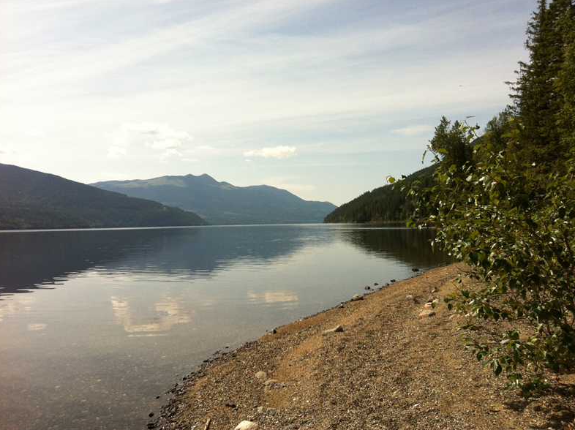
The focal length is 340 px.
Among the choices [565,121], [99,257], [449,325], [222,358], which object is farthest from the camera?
[99,257]

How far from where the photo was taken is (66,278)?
4701 cm

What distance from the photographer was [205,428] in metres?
11.2

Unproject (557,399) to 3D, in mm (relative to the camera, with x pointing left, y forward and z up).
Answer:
(-6470, 8140, -4423)

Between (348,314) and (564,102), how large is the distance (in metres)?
41.6

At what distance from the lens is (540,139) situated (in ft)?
164

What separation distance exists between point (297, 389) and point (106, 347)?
44.2ft

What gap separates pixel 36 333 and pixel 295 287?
74.0 ft

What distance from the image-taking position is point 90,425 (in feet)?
40.6

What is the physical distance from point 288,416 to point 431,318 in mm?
9470

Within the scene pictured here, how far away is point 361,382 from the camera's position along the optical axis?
1182 centimetres

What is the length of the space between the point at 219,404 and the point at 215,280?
30.9 m

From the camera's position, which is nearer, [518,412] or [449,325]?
[518,412]

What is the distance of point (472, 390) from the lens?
9.52 meters

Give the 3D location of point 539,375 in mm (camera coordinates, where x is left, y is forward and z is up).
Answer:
(-5086, 6864, -3242)

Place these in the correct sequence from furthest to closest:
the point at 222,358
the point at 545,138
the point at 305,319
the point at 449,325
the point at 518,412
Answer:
the point at 545,138
the point at 305,319
the point at 222,358
the point at 449,325
the point at 518,412

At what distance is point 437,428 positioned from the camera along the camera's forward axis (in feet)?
27.7

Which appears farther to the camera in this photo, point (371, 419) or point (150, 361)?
point (150, 361)

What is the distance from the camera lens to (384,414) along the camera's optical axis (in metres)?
9.59

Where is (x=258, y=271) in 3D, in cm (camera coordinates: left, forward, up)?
(418, 4933, -821)

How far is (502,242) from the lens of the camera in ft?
20.1

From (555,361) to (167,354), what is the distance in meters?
17.6

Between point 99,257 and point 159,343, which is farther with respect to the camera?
point 99,257
